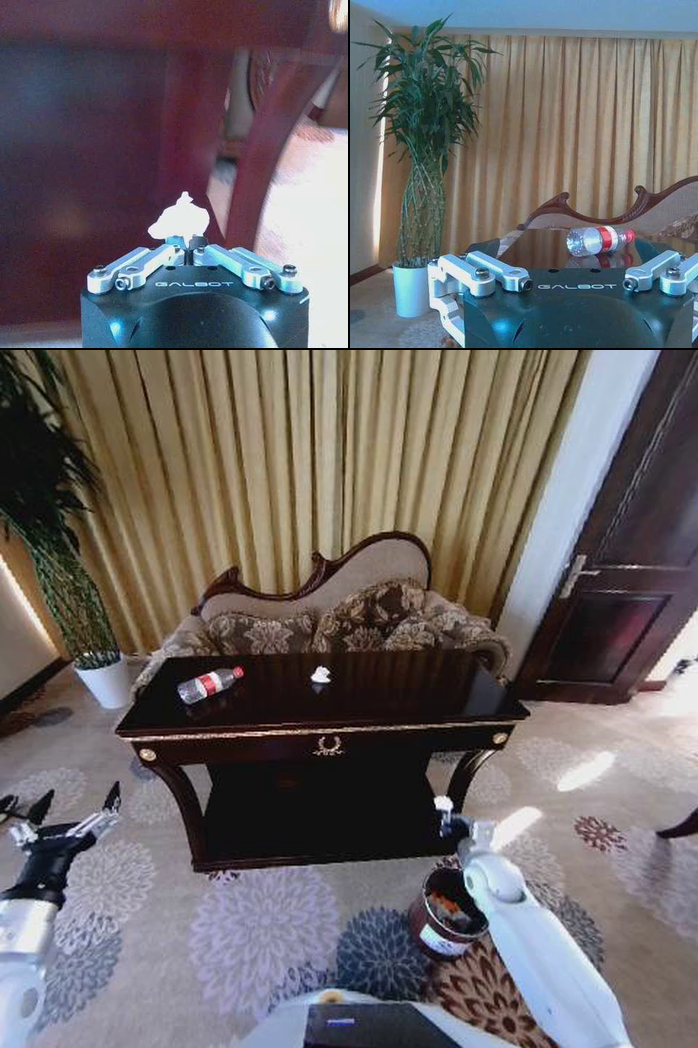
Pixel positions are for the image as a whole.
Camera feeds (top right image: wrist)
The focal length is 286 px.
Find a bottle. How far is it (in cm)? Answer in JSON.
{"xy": [600, 239], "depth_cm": 65.5}
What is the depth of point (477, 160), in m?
2.672
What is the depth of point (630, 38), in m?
2.618
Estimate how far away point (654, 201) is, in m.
2.085
